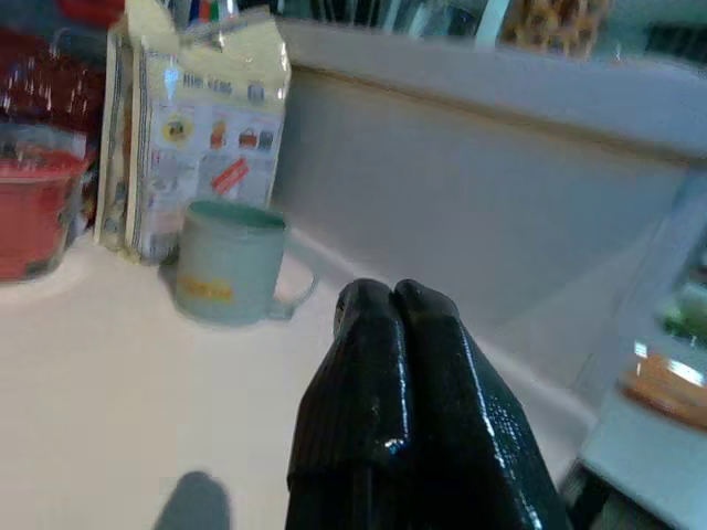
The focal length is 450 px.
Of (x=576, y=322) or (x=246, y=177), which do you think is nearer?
(x=576, y=322)

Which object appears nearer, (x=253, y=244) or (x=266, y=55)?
(x=253, y=244)

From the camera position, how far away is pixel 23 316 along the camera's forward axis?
0.292 meters

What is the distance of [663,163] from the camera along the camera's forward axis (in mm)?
266

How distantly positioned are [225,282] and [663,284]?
292 mm

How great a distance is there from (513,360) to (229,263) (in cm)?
22.4

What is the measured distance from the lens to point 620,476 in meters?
0.459

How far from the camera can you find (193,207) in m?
0.352

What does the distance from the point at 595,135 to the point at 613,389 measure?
168 mm

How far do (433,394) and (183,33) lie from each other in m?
0.438

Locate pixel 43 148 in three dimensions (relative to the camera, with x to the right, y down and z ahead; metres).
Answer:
(-0.263, -0.097, 0.371)

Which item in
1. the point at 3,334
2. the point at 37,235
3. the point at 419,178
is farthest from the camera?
the point at 419,178

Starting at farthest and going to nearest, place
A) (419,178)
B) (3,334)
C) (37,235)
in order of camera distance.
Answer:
1. (419,178)
2. (37,235)
3. (3,334)

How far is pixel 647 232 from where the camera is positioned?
0.275m

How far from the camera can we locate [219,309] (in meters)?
0.341

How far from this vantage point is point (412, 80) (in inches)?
13.98

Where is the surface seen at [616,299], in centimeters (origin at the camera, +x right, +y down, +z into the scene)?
(16.7, 2.3, 29.1)

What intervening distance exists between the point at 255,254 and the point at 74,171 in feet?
0.495

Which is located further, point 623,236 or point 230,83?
point 230,83

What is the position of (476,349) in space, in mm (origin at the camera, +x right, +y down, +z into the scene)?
(19, 13, 71)

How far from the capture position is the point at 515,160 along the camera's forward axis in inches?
12.97

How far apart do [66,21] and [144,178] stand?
0.587 feet

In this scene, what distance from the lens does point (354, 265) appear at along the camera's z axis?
17.67 inches
